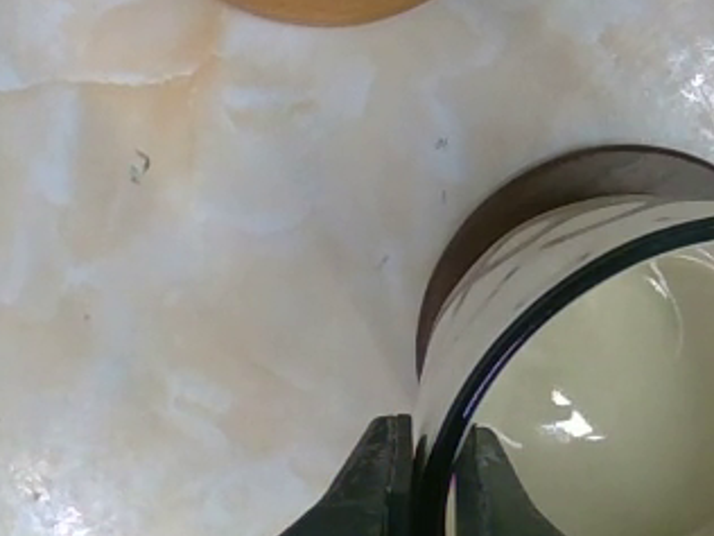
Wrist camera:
Out of the surface at (44, 528) and the surface at (367, 464), which one is the farther away? surface at (44, 528)
What's the camera's distance to the surface at (199, 356)? Measure in millimeters. Digits only. 222
How far away from the viewer does the surface at (301, 277) sit? Measure in millimeters. Digits only. 219
Say how far the surface at (272, 351) is from the surface at (301, 277). Measure in millimeters. Digits only. 18
Hey, which is nearer the camera, the surface at (486, 455) or the surface at (138, 444)? surface at (486, 455)
Compute the depth of the surface at (272, 351) in camera coordinates. Measure in millimeters. Digits only. 222
